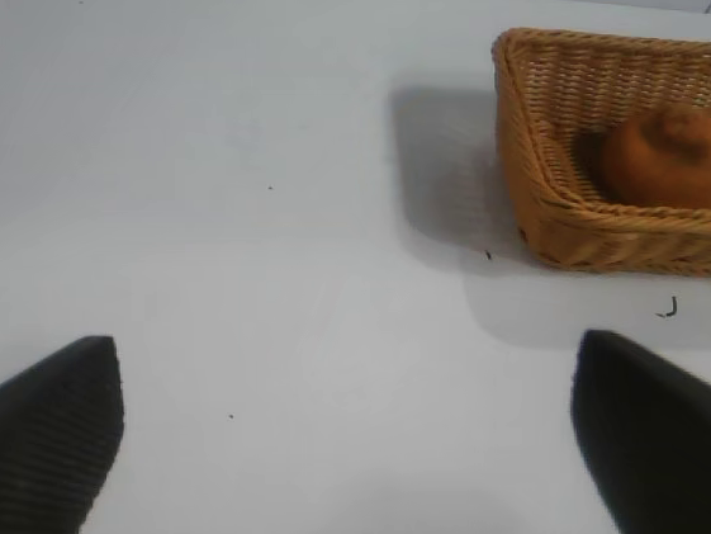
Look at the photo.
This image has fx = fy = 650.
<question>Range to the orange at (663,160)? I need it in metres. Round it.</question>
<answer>about 0.48m</answer>
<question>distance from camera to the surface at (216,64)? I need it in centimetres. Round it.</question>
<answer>about 57cm</answer>
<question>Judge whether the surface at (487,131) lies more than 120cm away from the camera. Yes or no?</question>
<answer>no</answer>
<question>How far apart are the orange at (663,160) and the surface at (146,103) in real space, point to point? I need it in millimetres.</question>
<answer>about 402mm</answer>
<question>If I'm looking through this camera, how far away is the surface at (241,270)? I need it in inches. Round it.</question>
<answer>about 18in</answer>
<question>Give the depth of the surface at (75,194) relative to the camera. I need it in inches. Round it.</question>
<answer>about 18in</answer>
